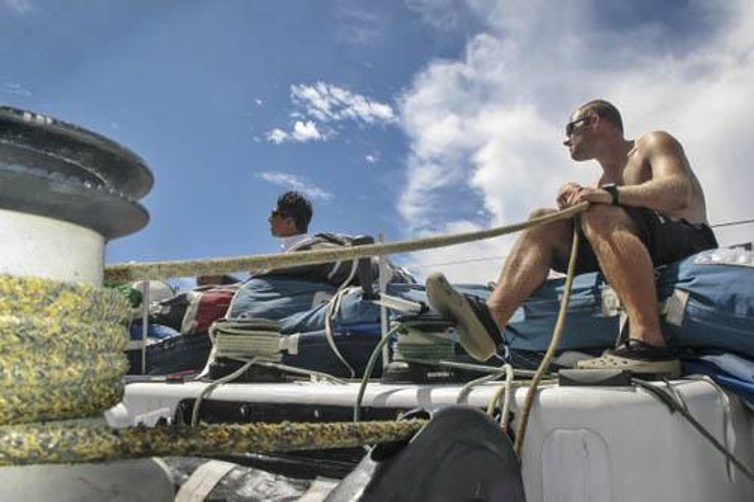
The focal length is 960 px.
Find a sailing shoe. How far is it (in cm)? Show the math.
Position in the image: (637, 359)
Edge pixels: (579, 361), (679, 361)
Size in the image = 679 - 579 = 100 px
True size ≈ 28.7 cm
Depth = focal length * true size / size in the image = 960 * 28.7 / 100 = 275.5 cm
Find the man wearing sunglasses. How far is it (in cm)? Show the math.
Position in the image: (608, 235)
Edge pixels: (487, 356), (680, 145)
Size in the image = sqrt((680 - 487)^2 + (356 - 145)^2) = 286 px
True size ≈ 94.4 cm
Depth = focal length * true size / size in the image = 960 * 94.4 / 286 = 316.9 cm
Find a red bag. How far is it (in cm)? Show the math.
Position in the image: (207, 308)
Edge pixels: (181, 332), (237, 287)
Size in the image = sqrt((237 - 181)^2 + (332 - 287)^2) = 72 px
True size ≈ 34.3 cm
Depth = focal length * true size / size in the image = 960 * 34.3 / 72 = 457.3 cm
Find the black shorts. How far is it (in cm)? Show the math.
Position in the image: (655, 240)
Edge pixels: (554, 261), (711, 231)
Size in the image = sqrt((711 - 554)^2 + (261 - 231)^2) = 160 px
True size ≈ 52.6 cm
Depth = focal length * true size / size in the image = 960 * 52.6 / 160 = 315.6 cm
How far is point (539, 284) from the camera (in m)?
3.258
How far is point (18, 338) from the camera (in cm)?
156.0
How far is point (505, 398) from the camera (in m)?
2.354
